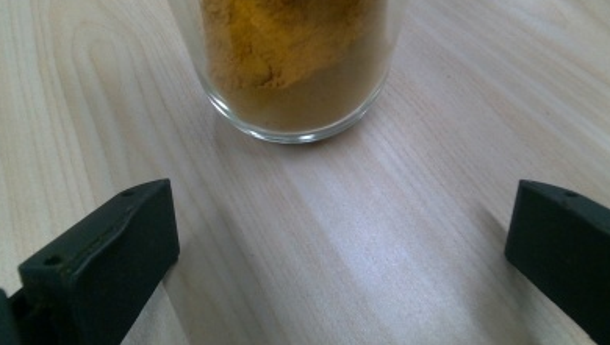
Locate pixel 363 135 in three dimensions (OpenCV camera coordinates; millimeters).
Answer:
(25, -16, 142)

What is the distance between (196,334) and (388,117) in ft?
0.36

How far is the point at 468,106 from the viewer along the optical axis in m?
0.15

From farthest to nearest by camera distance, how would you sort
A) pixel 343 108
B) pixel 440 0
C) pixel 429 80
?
pixel 440 0 > pixel 429 80 > pixel 343 108

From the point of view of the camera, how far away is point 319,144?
0.459 feet

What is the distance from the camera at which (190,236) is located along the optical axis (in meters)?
0.12

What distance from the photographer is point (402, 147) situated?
139 millimetres

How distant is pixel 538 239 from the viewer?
0.08m

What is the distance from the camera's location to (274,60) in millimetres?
98

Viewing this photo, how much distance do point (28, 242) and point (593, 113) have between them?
0.23m

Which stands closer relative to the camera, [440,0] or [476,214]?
[476,214]

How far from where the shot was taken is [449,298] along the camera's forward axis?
112mm

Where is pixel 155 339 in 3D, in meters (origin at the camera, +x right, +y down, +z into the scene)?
(-0.046, 0.052, 0.105)

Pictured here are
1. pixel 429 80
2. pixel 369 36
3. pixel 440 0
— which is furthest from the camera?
pixel 440 0

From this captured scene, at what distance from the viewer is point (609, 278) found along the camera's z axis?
0.07 m

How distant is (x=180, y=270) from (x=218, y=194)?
1.18 inches

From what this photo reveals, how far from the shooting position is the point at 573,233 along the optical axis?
0.07 metres

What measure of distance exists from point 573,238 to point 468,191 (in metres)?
0.06

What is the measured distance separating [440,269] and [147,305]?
0.320ft

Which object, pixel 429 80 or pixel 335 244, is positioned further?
pixel 429 80

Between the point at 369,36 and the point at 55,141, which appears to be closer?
the point at 369,36

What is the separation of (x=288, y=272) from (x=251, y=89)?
0.06 meters

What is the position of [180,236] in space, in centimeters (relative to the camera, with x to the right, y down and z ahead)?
(-4.4, 2.3, 12.1)
